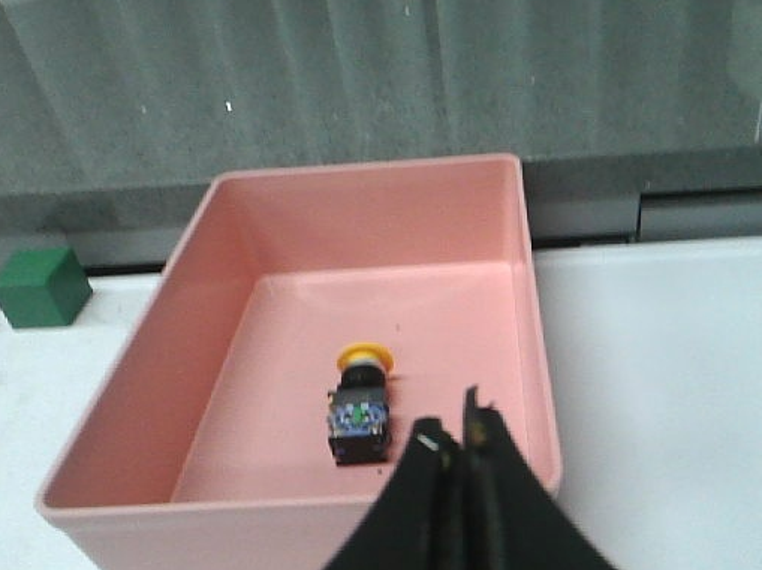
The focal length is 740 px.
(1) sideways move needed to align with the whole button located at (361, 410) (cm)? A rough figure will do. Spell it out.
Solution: six centimetres left
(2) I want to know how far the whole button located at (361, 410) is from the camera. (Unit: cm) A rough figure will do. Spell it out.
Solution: forty-six centimetres
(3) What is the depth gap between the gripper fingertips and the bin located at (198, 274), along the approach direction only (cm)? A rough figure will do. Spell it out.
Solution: thirty-nine centimetres
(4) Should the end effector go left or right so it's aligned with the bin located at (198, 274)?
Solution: left
